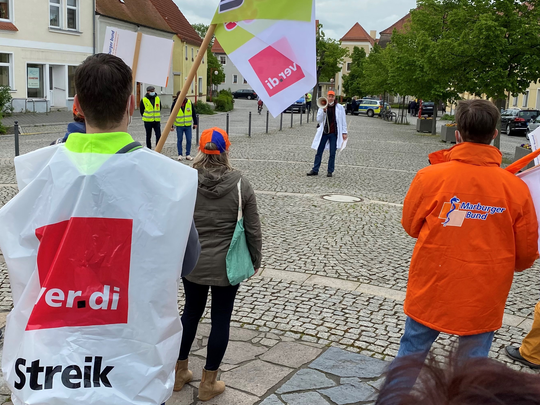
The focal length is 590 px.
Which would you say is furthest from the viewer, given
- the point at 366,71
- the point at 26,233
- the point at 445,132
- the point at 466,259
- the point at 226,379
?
the point at 366,71

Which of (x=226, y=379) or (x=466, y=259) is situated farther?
(x=226, y=379)

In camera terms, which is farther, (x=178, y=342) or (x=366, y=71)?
(x=366, y=71)

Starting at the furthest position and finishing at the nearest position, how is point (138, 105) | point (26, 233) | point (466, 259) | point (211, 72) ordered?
point (211, 72) → point (138, 105) → point (466, 259) → point (26, 233)

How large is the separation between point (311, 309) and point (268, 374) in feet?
4.12

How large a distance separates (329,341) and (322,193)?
6311 millimetres

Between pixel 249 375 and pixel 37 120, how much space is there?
24.3 m

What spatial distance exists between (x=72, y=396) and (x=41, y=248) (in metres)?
0.49

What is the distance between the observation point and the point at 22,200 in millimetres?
1941

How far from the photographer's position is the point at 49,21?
30.0m

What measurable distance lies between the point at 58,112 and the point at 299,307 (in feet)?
94.1

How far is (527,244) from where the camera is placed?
295 cm

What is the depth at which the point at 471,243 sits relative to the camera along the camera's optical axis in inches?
113

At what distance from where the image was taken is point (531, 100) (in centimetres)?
4166

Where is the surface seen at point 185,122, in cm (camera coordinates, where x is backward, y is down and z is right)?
(-1418, -192, -204)

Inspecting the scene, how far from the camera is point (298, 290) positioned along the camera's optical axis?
5.49 metres

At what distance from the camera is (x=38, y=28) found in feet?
96.3

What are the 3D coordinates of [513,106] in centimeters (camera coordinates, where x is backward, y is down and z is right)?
(-4581, -749, 1903)

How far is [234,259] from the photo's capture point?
130 inches

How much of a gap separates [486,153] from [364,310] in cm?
247

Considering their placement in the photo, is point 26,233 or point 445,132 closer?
point 26,233

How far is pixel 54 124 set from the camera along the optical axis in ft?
81.7

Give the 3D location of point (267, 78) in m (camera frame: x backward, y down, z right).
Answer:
(-3.15, -0.66, -0.01)
